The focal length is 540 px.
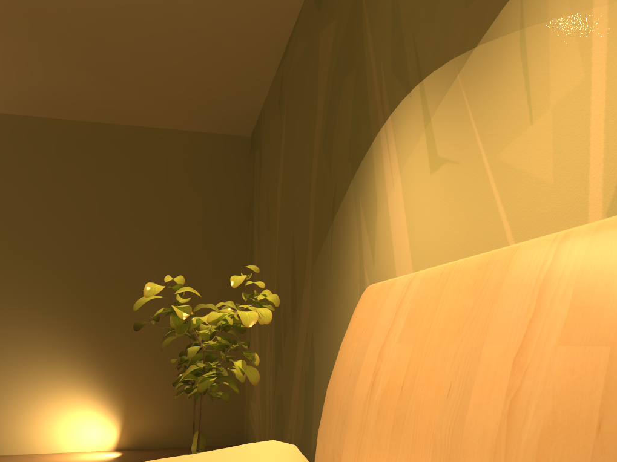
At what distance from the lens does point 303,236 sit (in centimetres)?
242

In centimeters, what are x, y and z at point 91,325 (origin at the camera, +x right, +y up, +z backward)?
(-156, -68, -385)

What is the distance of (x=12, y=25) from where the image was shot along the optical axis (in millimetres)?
2871

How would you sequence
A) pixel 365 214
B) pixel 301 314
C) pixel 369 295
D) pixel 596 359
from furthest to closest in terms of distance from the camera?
pixel 301 314 > pixel 365 214 > pixel 369 295 > pixel 596 359

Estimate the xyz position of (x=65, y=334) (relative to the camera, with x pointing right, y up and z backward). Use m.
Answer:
(-1.72, -0.73, -3.79)

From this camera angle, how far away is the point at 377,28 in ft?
5.29

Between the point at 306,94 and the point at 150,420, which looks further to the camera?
the point at 150,420

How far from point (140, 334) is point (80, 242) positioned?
804mm

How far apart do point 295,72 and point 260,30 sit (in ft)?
1.16

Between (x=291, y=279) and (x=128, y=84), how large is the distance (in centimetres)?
188

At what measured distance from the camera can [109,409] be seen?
3.77 metres

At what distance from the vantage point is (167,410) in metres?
3.86

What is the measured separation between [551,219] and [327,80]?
148 centimetres

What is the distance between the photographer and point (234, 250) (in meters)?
4.21

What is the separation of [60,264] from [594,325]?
12.9 feet

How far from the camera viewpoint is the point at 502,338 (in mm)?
714

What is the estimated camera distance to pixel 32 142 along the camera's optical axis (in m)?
4.00

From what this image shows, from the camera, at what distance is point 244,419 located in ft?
12.8

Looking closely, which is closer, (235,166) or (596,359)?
(596,359)

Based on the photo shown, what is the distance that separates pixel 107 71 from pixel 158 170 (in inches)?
38.8

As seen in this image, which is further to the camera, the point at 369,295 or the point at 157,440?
the point at 157,440

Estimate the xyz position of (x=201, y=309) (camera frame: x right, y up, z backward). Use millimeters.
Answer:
(-806, -593, -4063)

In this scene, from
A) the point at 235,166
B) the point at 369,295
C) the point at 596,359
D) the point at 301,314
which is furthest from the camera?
the point at 235,166
